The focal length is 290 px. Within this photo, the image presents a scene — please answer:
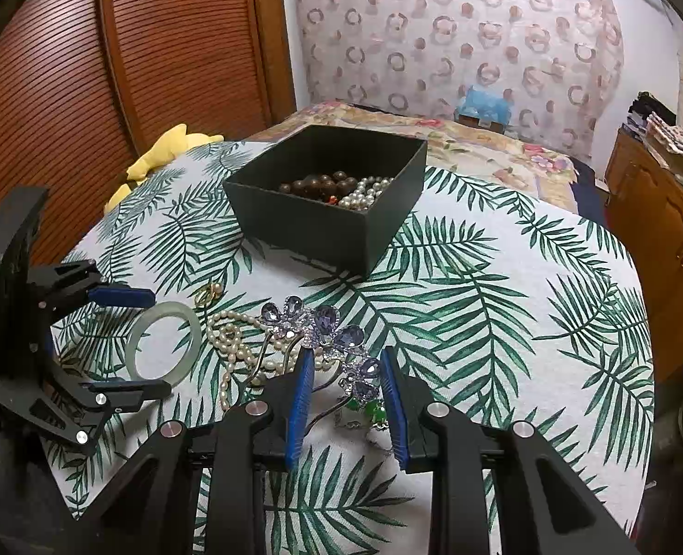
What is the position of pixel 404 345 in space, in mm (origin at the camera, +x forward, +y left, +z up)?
(166, -38, -41)

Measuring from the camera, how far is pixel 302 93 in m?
2.039

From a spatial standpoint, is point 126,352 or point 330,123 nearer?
point 126,352

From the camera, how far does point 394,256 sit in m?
0.214

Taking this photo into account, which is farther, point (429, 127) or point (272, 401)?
point (429, 127)

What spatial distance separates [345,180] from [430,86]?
1898 millimetres

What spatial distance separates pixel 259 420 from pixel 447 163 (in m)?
1.032

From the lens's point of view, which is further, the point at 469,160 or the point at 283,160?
the point at 469,160

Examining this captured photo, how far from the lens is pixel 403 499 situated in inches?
4.23

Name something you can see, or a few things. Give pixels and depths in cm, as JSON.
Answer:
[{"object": "purple-stoned hair comb", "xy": [323, 327], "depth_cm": 12.8}]

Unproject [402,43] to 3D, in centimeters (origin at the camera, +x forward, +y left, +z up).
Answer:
(142.2, -40.1, 159.0)

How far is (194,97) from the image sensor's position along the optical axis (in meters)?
0.855

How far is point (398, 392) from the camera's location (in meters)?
0.087

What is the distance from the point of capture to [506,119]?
55.27 inches

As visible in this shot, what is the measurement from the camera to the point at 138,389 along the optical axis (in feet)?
0.432

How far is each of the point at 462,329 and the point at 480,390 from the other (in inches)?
1.64

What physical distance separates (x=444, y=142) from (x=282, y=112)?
913 millimetres

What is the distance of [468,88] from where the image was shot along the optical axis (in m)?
1.469
